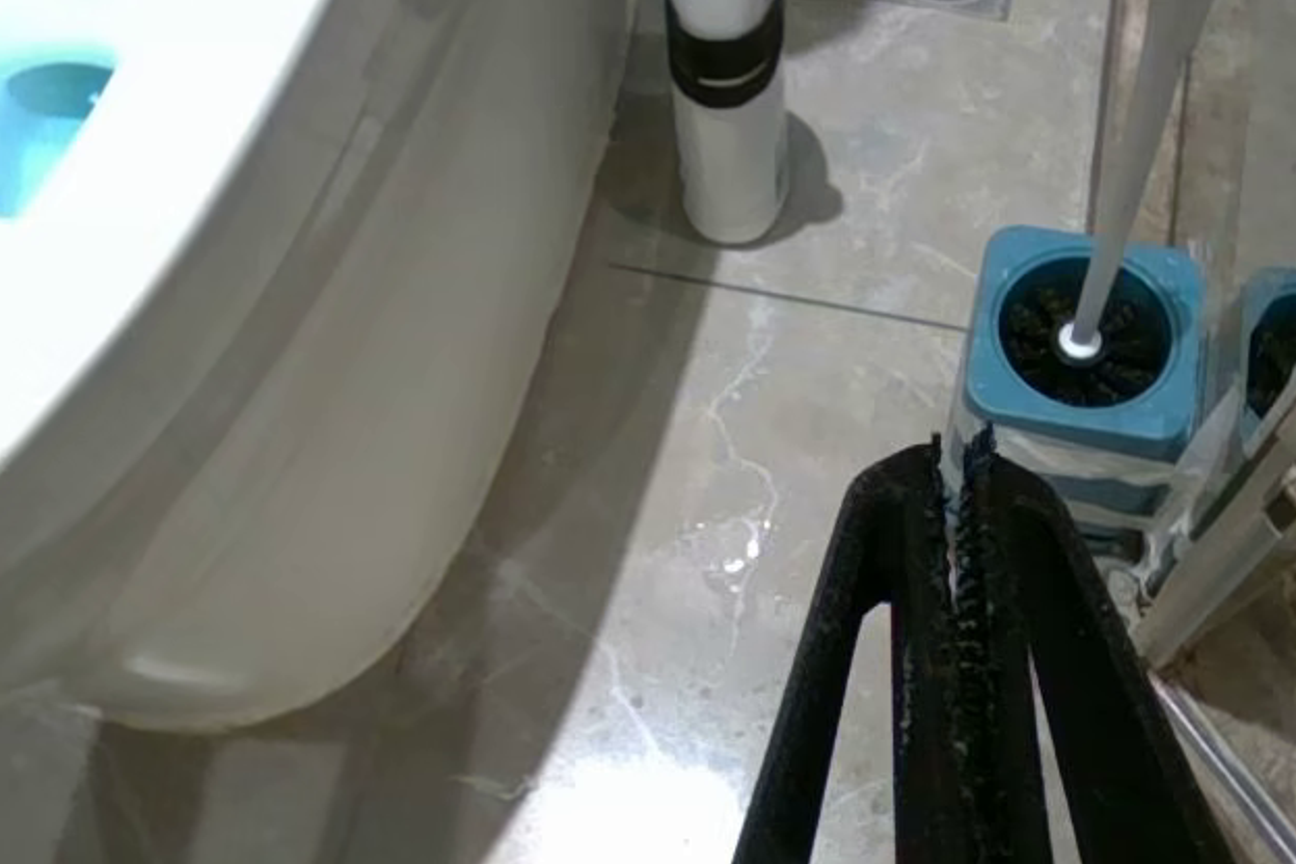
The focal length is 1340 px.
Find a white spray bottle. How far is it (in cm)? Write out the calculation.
Location: (730, 106)
Endpoints: (666, 27), (781, 26)
Size in the image = sqrt((781 - 666)^2 + (27 - 26)^2) = 115 px
True size: about 5.6 cm
Depth = focal length * true size / size in the image = 1340 * 5.6 / 115 = 65.3 cm
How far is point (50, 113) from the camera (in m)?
0.572
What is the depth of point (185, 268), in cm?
34.0
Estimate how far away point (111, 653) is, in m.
0.474
